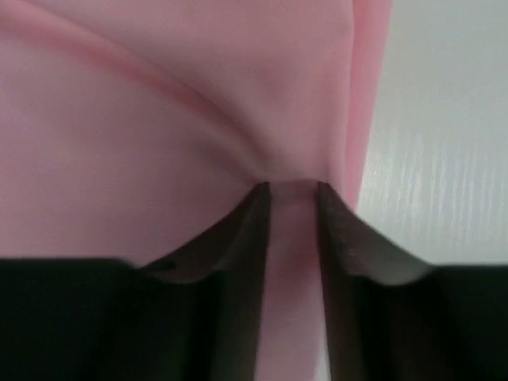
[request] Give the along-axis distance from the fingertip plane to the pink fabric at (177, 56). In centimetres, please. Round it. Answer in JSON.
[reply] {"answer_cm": 3}
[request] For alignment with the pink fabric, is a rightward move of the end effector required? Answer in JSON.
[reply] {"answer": false}
